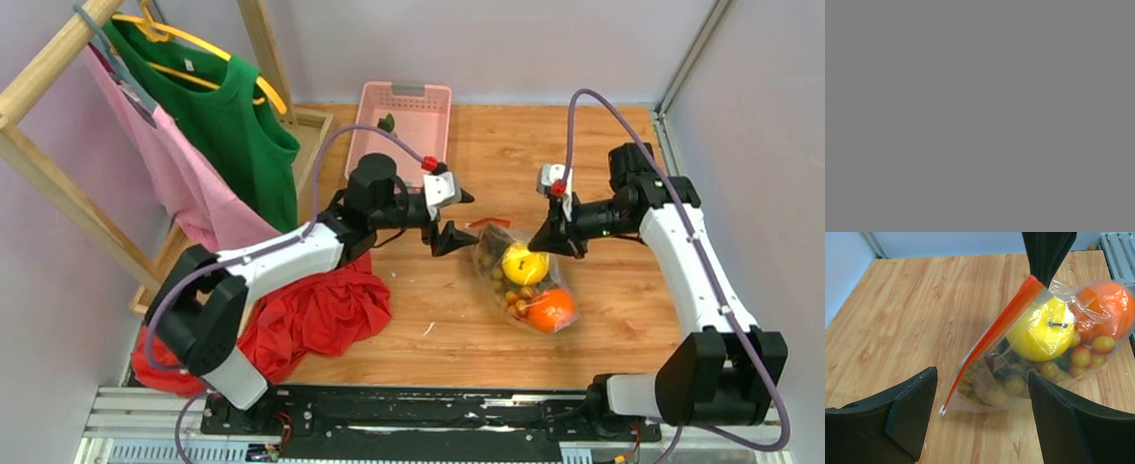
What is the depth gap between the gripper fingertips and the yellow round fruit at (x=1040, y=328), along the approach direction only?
7.3 centimetres
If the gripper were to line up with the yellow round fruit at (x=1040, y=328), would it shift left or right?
right
